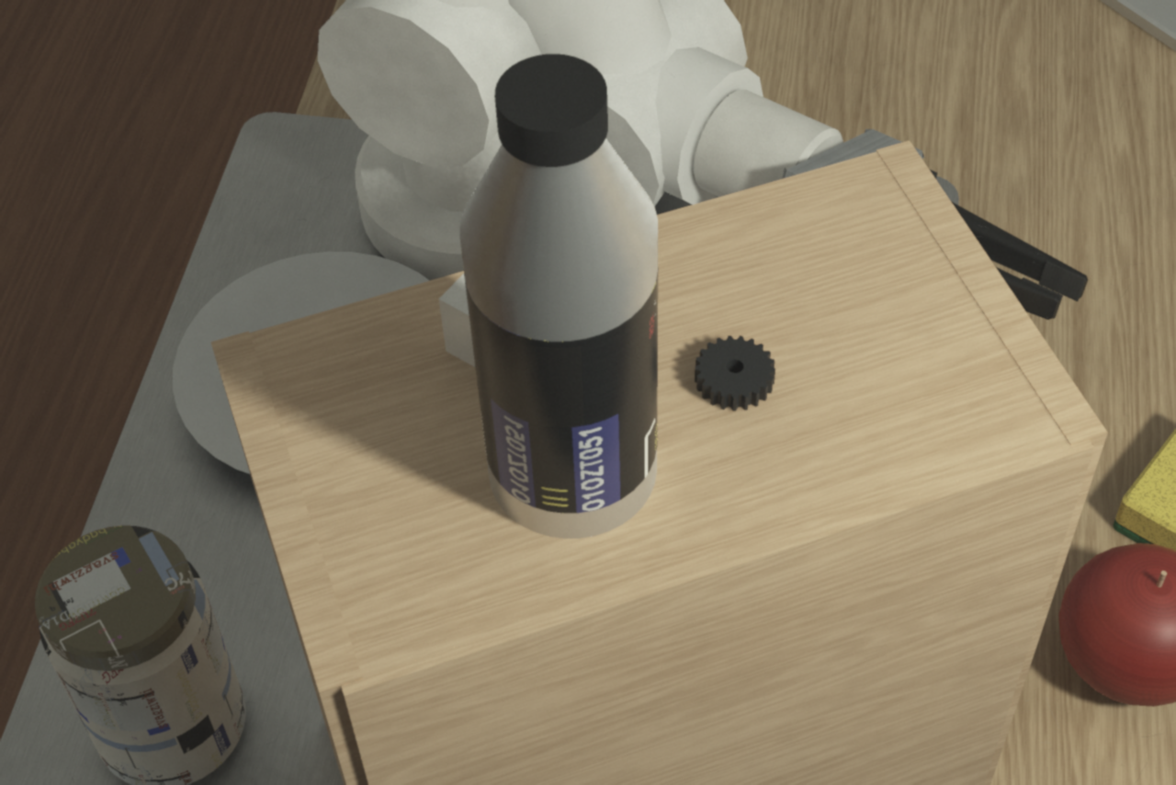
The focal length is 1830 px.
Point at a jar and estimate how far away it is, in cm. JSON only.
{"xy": [141, 655], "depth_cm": 77.3}
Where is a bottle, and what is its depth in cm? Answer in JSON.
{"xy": [563, 307], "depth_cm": 50.9}
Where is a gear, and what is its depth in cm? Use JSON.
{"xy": [734, 373], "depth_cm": 63.3}
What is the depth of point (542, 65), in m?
0.49
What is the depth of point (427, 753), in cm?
61.6
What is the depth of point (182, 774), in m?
0.85
